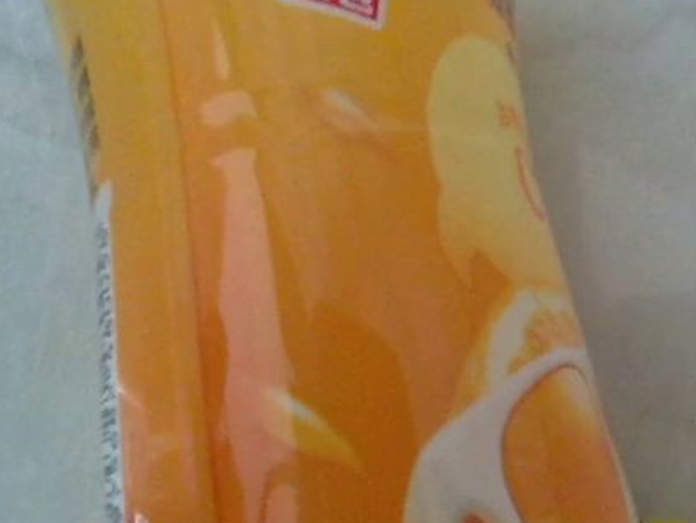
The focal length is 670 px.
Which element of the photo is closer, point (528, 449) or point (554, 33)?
point (528, 449)

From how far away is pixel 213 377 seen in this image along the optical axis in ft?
0.183

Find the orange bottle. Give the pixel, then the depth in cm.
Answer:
(340, 372), 5.5 cm

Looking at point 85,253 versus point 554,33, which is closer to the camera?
point 554,33

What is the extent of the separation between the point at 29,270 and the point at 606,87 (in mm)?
121

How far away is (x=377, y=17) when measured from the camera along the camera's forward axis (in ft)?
0.211

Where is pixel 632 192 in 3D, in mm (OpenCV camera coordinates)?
(43, -10, 98)

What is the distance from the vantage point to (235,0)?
63 mm

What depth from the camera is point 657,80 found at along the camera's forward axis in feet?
0.324

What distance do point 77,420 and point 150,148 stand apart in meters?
0.094

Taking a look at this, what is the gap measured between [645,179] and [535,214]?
4.0cm

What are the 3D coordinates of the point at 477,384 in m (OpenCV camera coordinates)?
(0.011, 0.011, 0.057)

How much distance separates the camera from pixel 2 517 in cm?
14.3

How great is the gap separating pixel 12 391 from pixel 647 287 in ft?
0.420

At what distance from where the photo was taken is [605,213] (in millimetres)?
99

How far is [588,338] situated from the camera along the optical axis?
9.8 cm

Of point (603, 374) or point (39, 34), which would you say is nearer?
point (603, 374)

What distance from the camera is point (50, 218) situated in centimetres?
14.8
